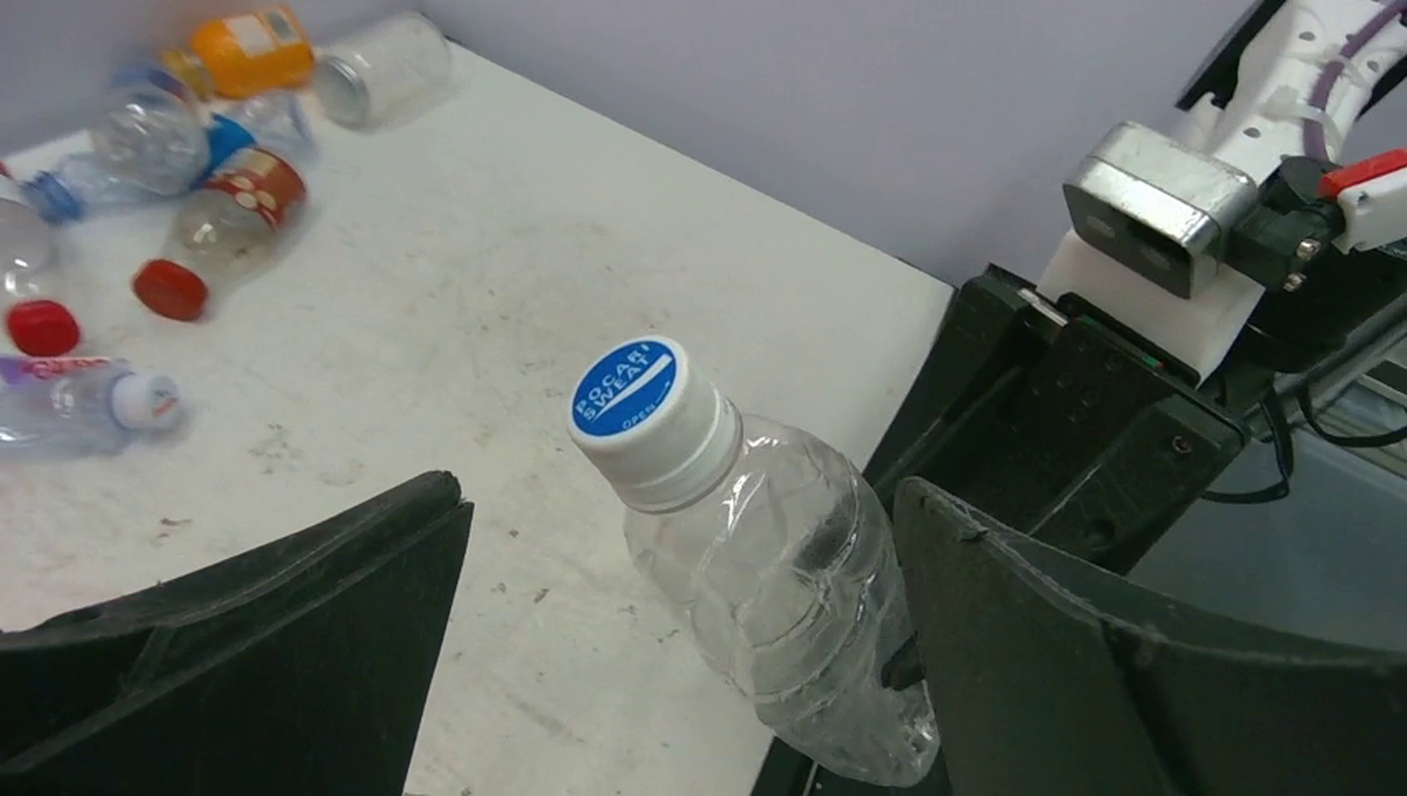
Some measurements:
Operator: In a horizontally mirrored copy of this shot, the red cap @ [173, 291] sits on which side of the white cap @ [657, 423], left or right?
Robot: Right
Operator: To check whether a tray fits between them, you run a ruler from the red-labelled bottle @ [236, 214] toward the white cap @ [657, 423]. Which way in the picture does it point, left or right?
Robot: Right
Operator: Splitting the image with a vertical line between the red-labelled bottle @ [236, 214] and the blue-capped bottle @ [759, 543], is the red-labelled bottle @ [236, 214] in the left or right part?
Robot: Left
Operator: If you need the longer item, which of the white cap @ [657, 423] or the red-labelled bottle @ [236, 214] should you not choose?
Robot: The white cap
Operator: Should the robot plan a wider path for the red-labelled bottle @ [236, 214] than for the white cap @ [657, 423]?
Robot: Yes
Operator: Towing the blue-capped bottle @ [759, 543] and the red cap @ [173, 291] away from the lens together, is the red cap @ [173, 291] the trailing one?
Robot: No
